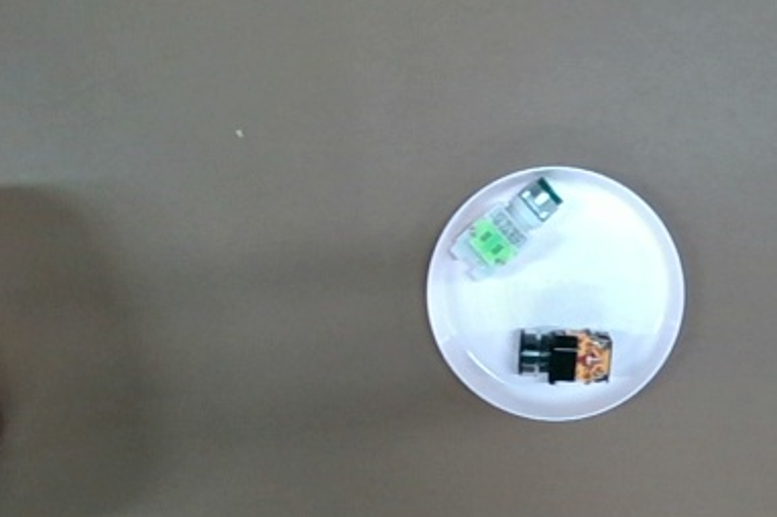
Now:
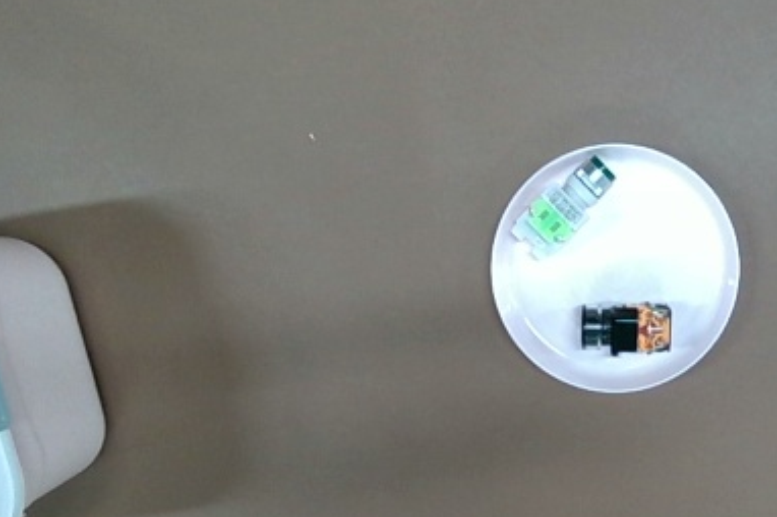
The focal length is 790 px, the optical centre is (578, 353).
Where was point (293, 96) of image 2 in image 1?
[220, 88]
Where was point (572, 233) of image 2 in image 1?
[514, 255]
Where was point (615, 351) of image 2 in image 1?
[552, 379]
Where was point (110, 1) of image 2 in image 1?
out of view
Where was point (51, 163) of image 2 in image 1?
out of view
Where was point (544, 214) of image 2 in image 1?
[485, 235]
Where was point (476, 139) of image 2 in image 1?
[418, 149]
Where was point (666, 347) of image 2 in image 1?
[604, 377]
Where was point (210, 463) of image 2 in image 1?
[114, 472]
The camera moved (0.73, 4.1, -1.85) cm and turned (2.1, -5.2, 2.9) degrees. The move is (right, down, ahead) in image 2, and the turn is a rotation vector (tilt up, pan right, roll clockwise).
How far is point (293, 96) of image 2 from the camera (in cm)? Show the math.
Same point in image 1: (220, 88)
Lens distortion: small
Corrected for the turn = (220, 88) rotated by (-2.1, 5.2, -2.9) degrees = (295, 144)
Disparity in y = 144 - 96 = 48 px
Pixels from centre = 144 - 353 = -209 px
Depth = (focal length * move down - pixels from centre * move ahead) / disparity = (790 * 4.1 - (-209) * (-1.85)) / 48 = (3239 - 386.65) / 48 = 2852.35 / 48 = 59.4 cm
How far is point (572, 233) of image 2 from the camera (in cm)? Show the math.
Same point in image 1: (514, 255)
Lens distortion: small
Corrected for the turn = (514, 255) rotated by (-2.1, 5.2, -2.9) degrees = (582, 286)
Disparity in y = 286 - 233 = 53 px
Pixels from centre = 286 - 353 = -67 px
Depth = (focal length * move down - pixels from centre * move ahead) / disparity = (790 * 4.1 - (-67) * (-1.85)) / 53 = (3239 - 123.95) / 53 = 3115.05 / 53 = 58.8 cm
